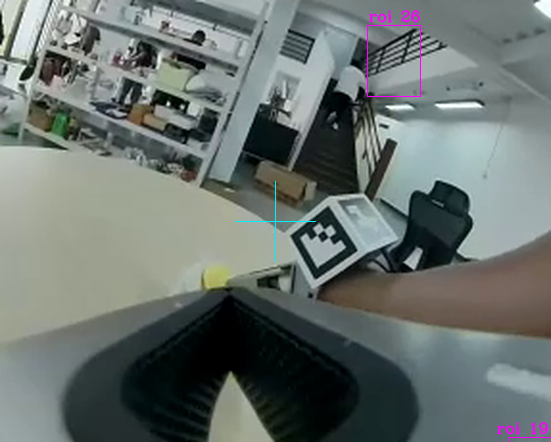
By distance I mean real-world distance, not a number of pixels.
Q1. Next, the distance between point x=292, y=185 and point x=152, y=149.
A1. 1.56 m

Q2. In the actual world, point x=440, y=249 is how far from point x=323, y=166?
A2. 3.08 m

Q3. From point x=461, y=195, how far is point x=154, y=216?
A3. 2.05 m

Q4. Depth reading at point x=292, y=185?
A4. 3.23 m

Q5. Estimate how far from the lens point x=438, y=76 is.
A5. 3.76 m

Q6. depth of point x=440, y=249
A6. 2.02 m

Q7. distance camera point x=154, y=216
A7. 0.67 m

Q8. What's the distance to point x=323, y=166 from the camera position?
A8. 4.87 m

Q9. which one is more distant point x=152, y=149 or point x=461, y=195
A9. Point x=152, y=149

